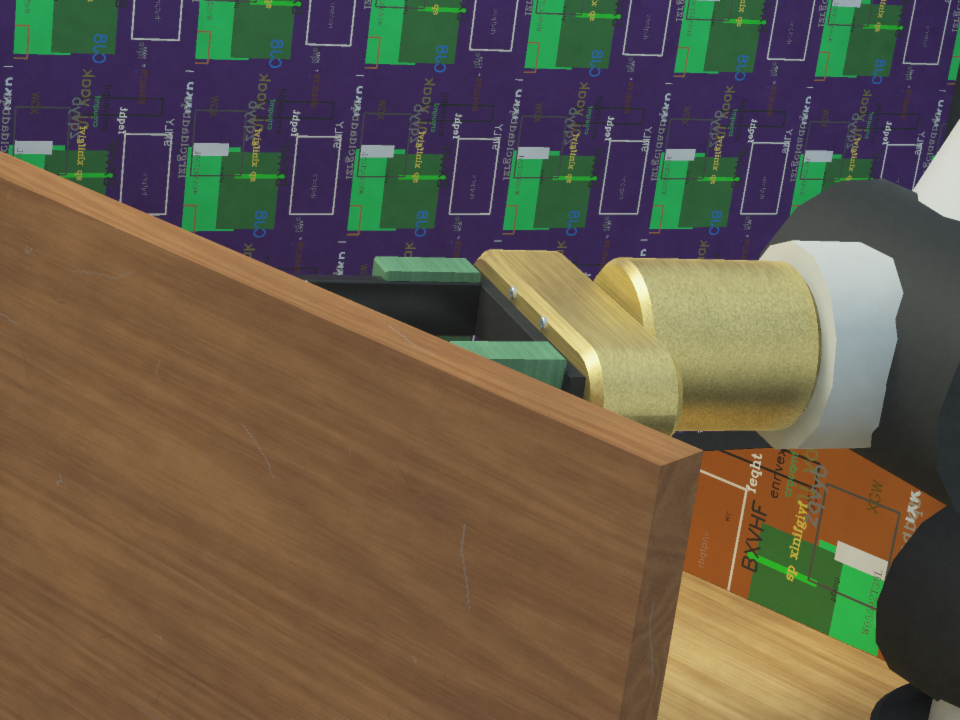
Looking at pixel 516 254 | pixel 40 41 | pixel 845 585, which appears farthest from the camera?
pixel 845 585

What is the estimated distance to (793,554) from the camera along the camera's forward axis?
1.322m

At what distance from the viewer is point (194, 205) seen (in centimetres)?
100.8

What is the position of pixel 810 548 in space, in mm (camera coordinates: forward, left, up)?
(1313, -198, -113)

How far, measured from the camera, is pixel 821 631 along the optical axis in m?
1.320

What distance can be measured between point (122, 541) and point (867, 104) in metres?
0.528

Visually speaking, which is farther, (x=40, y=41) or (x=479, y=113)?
(x=479, y=113)

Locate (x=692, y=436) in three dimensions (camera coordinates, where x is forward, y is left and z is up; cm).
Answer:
(116.7, -11.3, -4.1)

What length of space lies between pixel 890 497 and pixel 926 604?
159 mm

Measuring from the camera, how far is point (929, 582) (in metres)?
1.118

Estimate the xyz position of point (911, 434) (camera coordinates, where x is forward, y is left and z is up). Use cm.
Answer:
(84.6, -16.7, -2.9)

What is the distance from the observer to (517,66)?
1.046m

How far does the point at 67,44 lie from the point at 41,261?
0.218 m

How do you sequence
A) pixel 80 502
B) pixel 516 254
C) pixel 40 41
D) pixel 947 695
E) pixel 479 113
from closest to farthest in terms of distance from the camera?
pixel 80 502 < pixel 516 254 < pixel 40 41 < pixel 479 113 < pixel 947 695

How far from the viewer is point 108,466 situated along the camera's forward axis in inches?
30.02

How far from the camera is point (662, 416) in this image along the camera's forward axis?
2.581 ft

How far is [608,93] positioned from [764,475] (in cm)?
34.2

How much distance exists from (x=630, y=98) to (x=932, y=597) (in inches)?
11.71

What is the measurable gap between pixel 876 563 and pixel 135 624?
24.67 inches

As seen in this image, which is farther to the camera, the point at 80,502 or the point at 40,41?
the point at 40,41

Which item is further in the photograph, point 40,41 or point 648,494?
point 40,41

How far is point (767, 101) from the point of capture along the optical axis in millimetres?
1107

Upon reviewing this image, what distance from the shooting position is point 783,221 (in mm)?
1138
